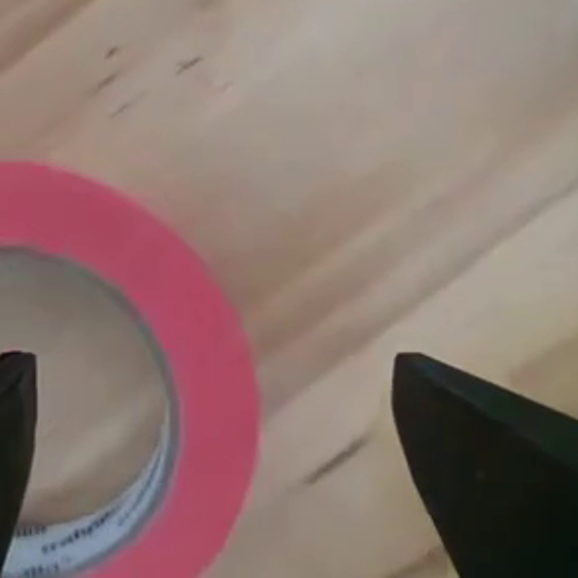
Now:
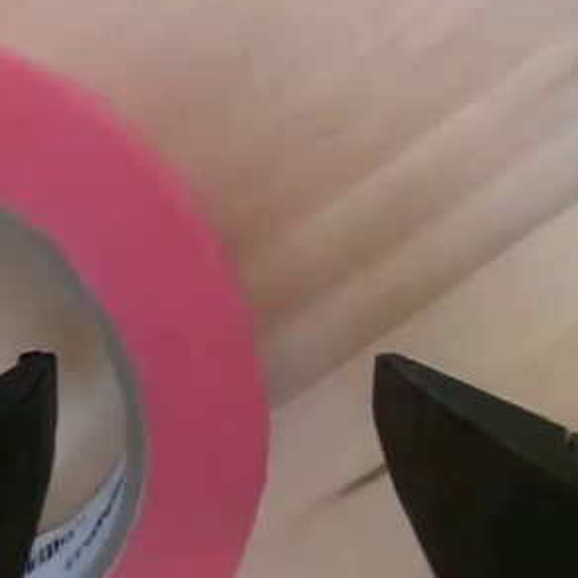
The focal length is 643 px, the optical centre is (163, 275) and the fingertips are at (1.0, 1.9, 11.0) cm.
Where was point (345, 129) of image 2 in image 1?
[309, 228]
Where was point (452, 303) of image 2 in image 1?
[382, 342]
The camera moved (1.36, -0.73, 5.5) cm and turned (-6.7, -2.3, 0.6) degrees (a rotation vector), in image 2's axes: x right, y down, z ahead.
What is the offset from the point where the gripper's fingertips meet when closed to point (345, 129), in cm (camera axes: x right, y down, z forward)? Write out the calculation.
Same point in image 1: (309, 228)
Lens distortion: small
Without the rotation = (309, 228) rotated by (6.7, 2.3, -0.6) degrees = (338, 149)
Parallax in y = 149 − 129 = 20 px
Pixels from centre = 149 − 275 = -126 px
Depth = (focal length × move down − pixels from centre × move ahead) / parallax = (643 × (-0.73) − (-126) × 5.5) / 20 = (-469.39 − (-693)) / 20 = 223.61 / 20 = 11.2 cm
Right of the camera = (x − centre x) × depth / focal length = (345 − 163) × 11.2 / 643 = 3.2 cm
Down from the camera = (y − centre y) × depth / focal length = (129 − 275) × 11.2 / 643 = -2.5 cm
Offset = (right, down, depth) − fingertips = (3.2, -2.5, 11.2) − (1.0, 1.9, 11.0) = (2.2, -4.4, 0.2) cm
If I closed now, would that point be between the fingertips? no
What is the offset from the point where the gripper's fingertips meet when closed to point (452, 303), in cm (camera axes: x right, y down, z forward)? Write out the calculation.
Same point in image 1: (382, 342)
Lens distortion: small
Without the rotation = (382, 342) rotated by (6.7, 2.3, -0.6) degrees = (410, 265)
Parallax in x = 410 − 452 = -42 px
Pixels from centre = 410 − 163 = 247 px
Depth = (focal length × move right − pixels from centre × move ahead) / parallax = (643 × 1.36 − 247 × 5.5) / (-42) = (874.48 − 1358.5) / (-42) = -484.02 / (-42) = 11.5 cm
Right of the camera = (x − centre x) × depth / focal length = (452 − 163) × 11.5 / 643 = 5.2 cm
Down from the camera = (y − centre y) × depth / focal length = (303 − 275) × 11.5 / 643 = 0.5 cm
Offset = (right, down, depth) − fingertips = (5.2, 0.5, 11.5) − (1.0, 1.9, 11.0) = (4.2, -1.4, 0.5) cm
If I closed now, would that point be between the fingertips? maybe
